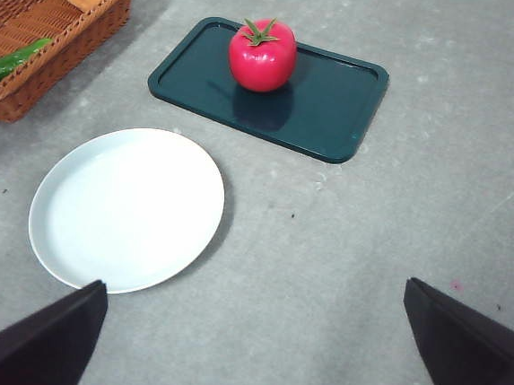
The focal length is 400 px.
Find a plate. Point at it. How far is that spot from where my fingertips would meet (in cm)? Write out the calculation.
Where the fingertips would meet: at (258, 292), depth: about 12.3 cm
Plate: at (126, 210), depth: about 40.2 cm
Ahead = object depth - fingertip depth = 40.2 - 12.3 = 27.9 cm
Right of the fingertips: about -12.9 cm
Down from the fingertips: about -1.5 cm
Distance = sqrt(ahead^2 + right^2 + down^2) = sqrt(27.9^2 + (-12.9)^2 + (-1.5)^2) = 30.8 cm
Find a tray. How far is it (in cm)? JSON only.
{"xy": [338, 108], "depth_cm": 47.4}
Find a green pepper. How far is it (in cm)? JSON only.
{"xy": [3, 65], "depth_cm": 46.5}
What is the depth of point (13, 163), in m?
0.44
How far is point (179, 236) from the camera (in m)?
0.39
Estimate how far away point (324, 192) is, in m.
0.42
